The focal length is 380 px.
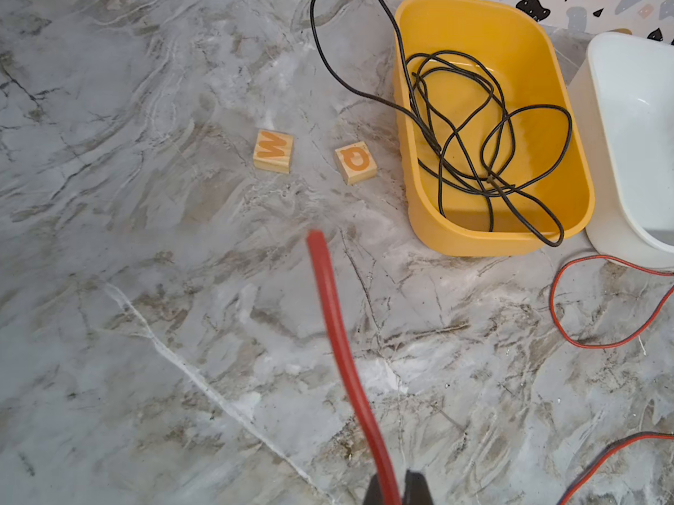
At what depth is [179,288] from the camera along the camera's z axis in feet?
1.040

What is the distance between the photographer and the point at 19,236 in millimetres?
327

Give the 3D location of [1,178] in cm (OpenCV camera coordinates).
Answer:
(-24.8, -5.0, 34.4)

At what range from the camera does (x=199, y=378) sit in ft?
0.959

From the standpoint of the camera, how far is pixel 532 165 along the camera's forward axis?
37.5 centimetres

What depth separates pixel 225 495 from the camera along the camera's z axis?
0.264 metres

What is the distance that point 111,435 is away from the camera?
0.277 m

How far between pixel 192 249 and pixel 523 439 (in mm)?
305

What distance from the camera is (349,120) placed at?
38.9 centimetres

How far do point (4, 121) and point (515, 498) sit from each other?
49.2cm

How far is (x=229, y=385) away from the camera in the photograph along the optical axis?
29.1cm

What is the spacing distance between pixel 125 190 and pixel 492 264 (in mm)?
317

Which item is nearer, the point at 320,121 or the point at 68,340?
the point at 68,340

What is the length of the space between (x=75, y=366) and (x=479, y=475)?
11.86 inches

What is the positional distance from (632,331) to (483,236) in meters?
0.199

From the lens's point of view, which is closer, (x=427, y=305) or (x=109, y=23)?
(x=427, y=305)

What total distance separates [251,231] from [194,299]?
0.066 metres

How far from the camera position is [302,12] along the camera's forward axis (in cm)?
43.9

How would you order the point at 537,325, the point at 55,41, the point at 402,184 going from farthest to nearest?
the point at 55,41 > the point at 402,184 > the point at 537,325

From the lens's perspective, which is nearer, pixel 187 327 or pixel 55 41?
pixel 187 327

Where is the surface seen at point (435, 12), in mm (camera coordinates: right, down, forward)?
(99, -221, 381)

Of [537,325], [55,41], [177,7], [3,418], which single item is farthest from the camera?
[177,7]

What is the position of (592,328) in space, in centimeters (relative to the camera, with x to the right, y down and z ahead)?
(24.2, 6.7, 32.0)
